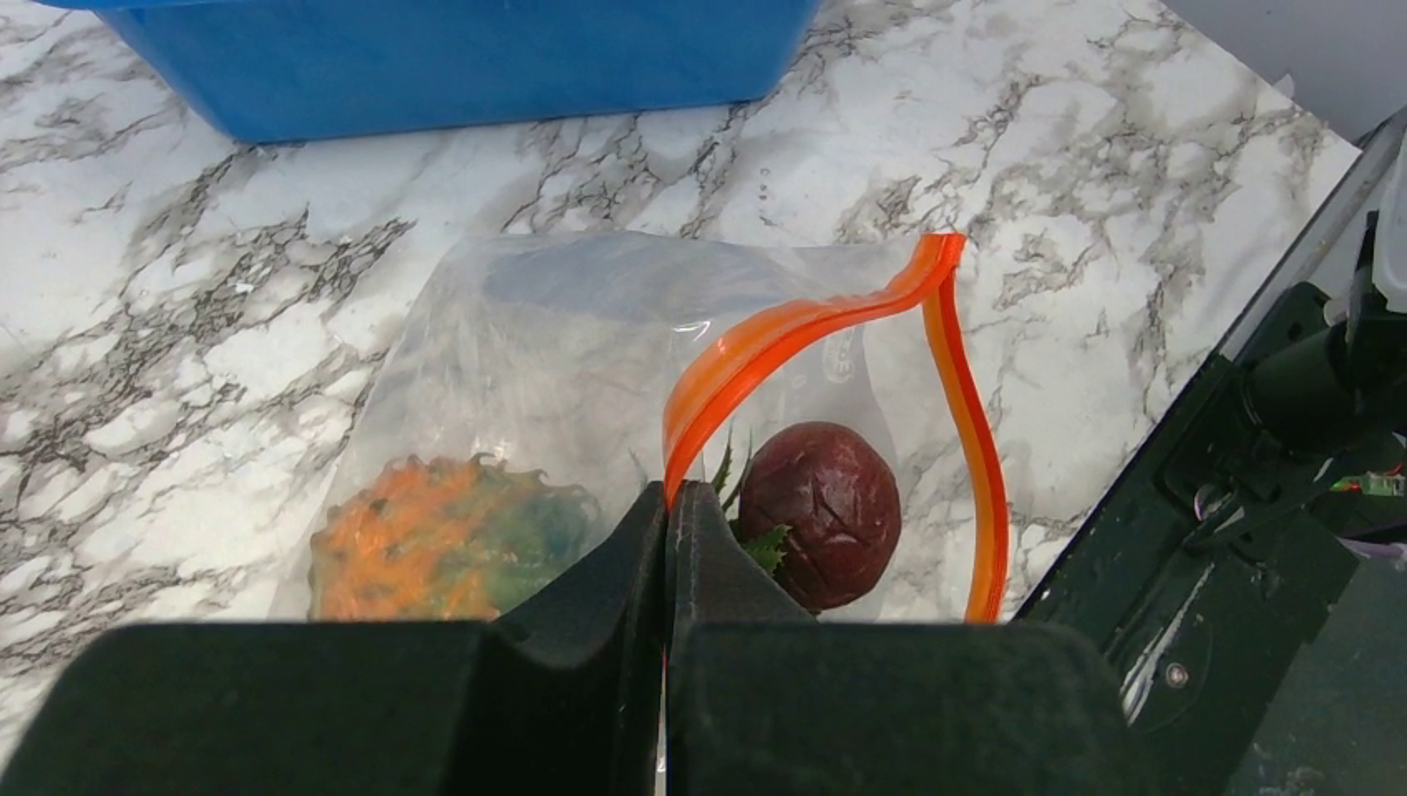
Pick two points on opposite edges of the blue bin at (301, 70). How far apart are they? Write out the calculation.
Real size ~ 32.4 cm
Edges: (156, 71), (783, 71)
Size in the image = 783 - 156 = 627 px
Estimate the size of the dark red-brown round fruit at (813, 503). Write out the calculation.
Real size ~ 5.7 cm
Edges: (759, 449), (882, 572)
Size in the image = sqrt((882 - 759)**2 + (572 - 449)**2) = 174 px
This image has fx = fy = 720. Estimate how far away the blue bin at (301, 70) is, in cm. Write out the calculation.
Distance = focal length * real size / size in the image = 720 * 32.4 / 627 = 37.2 cm
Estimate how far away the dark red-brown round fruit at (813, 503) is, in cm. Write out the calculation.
Distance = focal length * real size / size in the image = 720 * 5.7 / 174 = 23.6 cm
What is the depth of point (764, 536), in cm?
22.9
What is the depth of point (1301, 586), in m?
0.393
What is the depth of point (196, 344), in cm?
35.5
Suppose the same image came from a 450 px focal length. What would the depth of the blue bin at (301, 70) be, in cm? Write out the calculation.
Distance = focal length * real size / size in the image = 450 * 32.4 / 627 = 23.3 cm
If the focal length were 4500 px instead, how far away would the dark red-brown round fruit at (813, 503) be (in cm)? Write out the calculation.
Distance = focal length * real size / size in the image = 4500 * 5.7 / 174 = 147.4 cm
